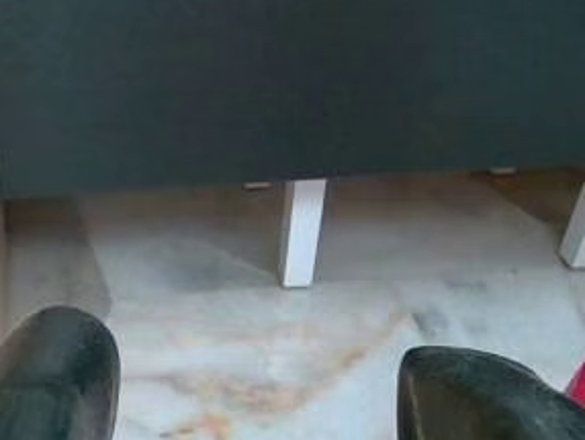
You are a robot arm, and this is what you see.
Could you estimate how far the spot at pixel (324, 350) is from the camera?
980 mm
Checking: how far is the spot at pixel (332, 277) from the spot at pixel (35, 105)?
489 mm
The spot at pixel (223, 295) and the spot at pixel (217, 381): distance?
153 mm
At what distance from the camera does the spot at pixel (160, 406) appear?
876 mm
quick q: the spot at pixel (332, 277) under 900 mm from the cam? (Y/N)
N
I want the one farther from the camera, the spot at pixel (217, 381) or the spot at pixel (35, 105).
the spot at pixel (217, 381)
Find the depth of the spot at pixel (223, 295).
1044 mm
